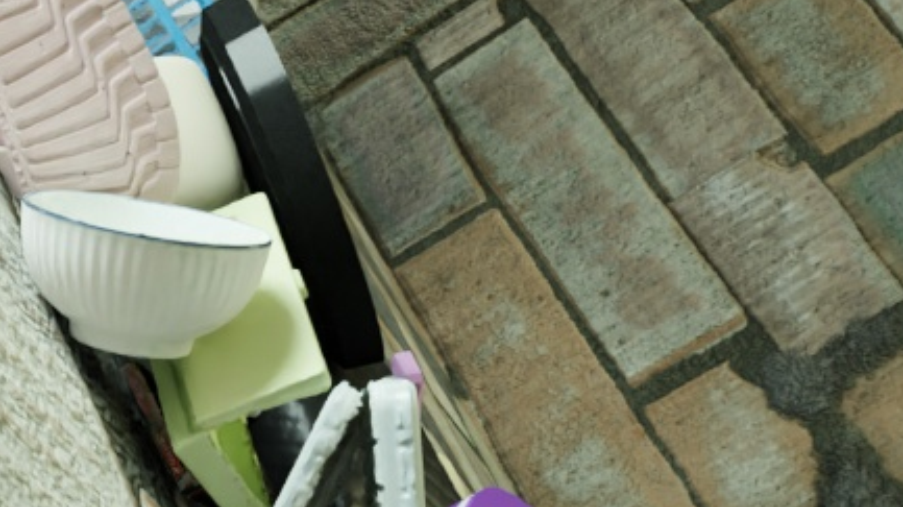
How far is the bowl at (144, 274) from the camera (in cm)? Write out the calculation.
Opposite edges: (20, 237), (262, 276)
Actual size ≈ 11.6 cm
Apparent size = sqrt((262 - 20)^2 + (276 - 237)^2) = 245 px
Focal length ≈ 1910 px
Distance = focal length * actual size / apparent size = 1910 * 11.6 / 245 = 90.4 cm
